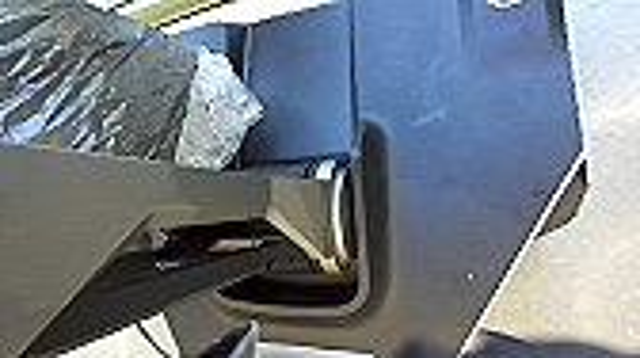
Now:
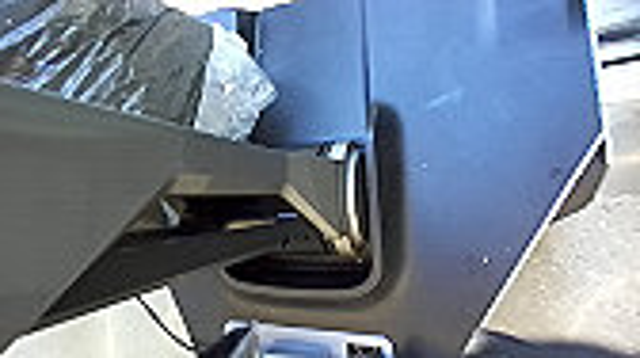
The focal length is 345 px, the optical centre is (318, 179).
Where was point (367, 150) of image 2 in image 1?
[354, 169]
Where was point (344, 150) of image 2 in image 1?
[331, 169]
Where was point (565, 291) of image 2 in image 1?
[561, 296]
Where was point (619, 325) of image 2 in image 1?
[615, 329]
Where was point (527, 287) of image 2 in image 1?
[523, 293]
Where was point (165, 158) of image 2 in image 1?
[150, 195]
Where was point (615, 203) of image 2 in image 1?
[605, 208]
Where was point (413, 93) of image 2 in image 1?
[399, 109]
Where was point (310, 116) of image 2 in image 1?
[301, 132]
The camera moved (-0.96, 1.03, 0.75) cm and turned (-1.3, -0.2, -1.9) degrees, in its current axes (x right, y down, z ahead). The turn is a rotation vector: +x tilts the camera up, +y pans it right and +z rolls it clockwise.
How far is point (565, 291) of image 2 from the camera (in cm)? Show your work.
In image 1: (561, 296)
Lens distortion: small
With the camera's turn undone = (561, 296) rotated by (1.3, 0.2, 1.9) degrees = (557, 296)
Shift in x = 557 − 565 = -8 px, too small to triangulate
Estimated depth ≈ 57.3 cm
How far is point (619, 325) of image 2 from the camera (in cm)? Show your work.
In image 1: (615, 329)
Lens distortion: small
With the camera's turn undone = (615, 329) rotated by (1.3, 0.2, 1.9) degrees = (609, 330)
Shift in x = 609 − 619 = -10 px
Pixels from centre = 609 − 318 = 291 px
Depth = (focal length × move right − pixels from centre × move ahead) ÷ shift = (345 × (-0.96) − 291 × 0.75) ÷ (-10) = (-331.2 − 218.25) ÷ (-10) = -549.45 ÷ (-10) = 54.9 cm
